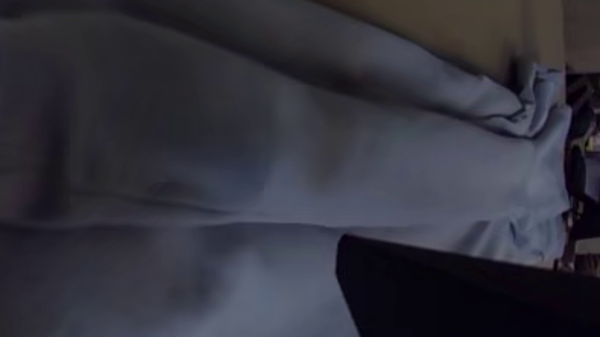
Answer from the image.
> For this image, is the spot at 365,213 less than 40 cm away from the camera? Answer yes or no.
Yes.
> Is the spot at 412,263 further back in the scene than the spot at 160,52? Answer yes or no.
No.
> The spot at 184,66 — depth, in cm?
12.1 cm.
